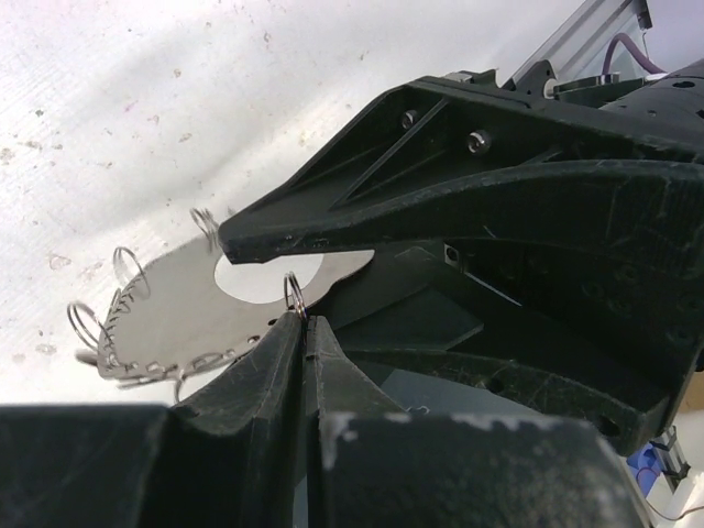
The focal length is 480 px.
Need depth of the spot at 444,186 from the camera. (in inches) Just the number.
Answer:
5
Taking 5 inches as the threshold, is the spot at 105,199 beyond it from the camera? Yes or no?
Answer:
yes
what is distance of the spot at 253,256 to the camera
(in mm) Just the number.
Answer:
137
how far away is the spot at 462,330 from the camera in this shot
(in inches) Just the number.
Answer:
6
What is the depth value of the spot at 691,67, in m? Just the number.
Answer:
0.17
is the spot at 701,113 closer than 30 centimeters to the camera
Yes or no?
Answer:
yes
